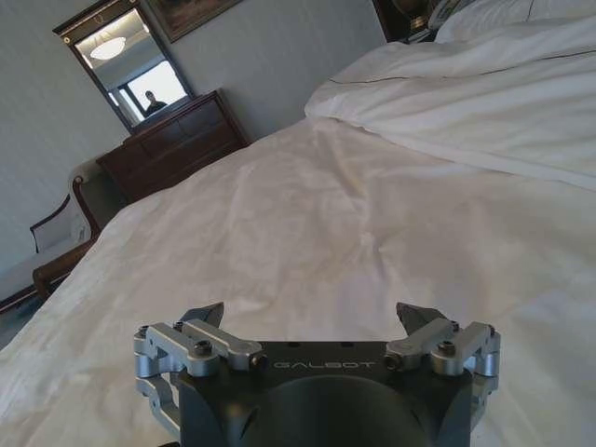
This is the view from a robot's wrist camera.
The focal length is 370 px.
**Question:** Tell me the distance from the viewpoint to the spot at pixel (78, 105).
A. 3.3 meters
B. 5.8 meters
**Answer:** A

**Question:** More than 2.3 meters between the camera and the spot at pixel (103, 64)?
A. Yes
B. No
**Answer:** A

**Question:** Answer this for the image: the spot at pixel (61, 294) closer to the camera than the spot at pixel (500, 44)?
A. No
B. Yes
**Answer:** A

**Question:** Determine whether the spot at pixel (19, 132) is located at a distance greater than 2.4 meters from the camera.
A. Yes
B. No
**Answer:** A

